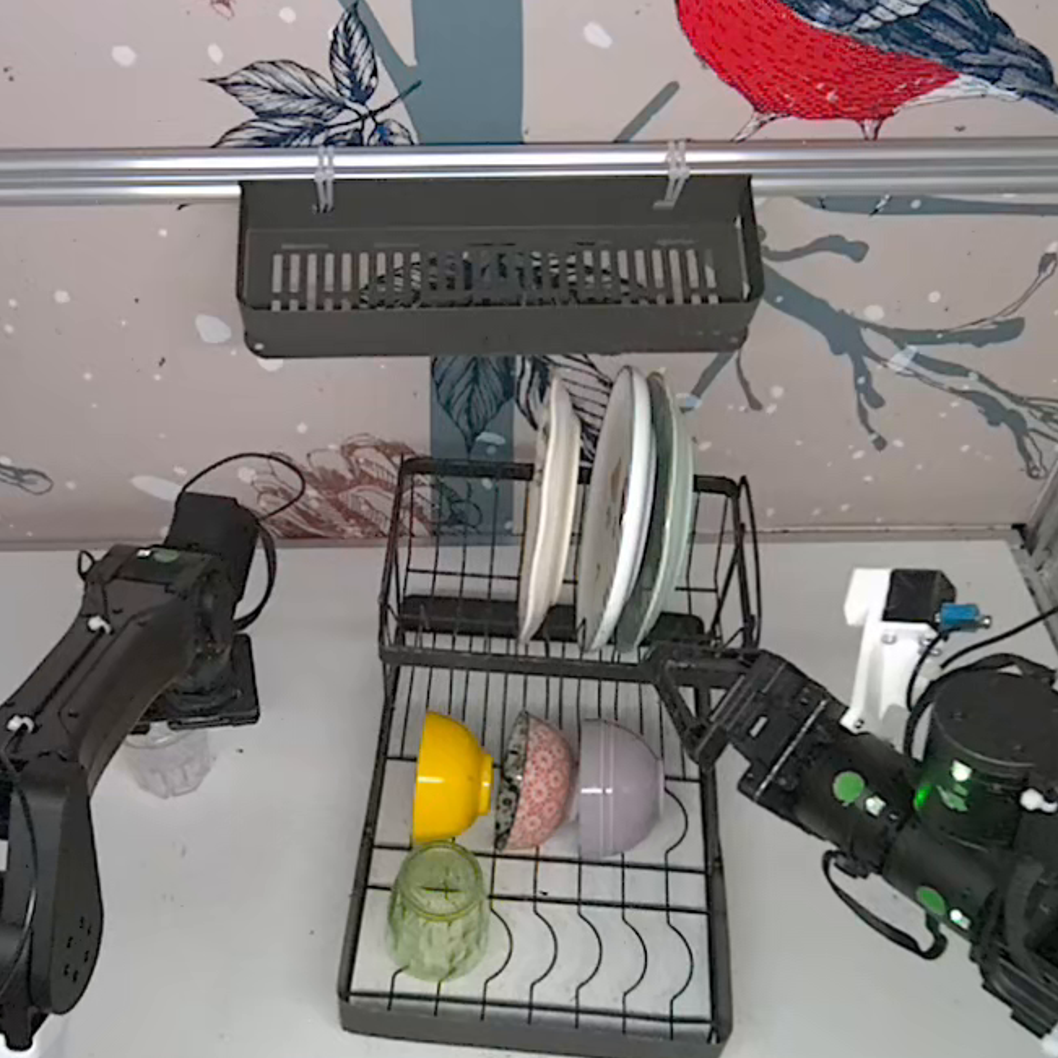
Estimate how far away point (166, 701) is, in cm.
88.3
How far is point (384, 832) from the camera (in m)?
0.996
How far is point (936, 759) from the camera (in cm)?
49.7
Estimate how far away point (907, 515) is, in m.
1.260
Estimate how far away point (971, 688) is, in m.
0.507
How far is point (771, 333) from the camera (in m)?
1.078
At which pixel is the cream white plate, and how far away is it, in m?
(551, 509), 0.758 m
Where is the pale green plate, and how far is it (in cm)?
(673, 457), 75.4 cm
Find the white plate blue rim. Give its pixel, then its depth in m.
(623, 520), 0.746 m
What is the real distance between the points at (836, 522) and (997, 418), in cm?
18.6
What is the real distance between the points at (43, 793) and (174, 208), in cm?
64.0
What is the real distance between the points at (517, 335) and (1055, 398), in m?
0.585
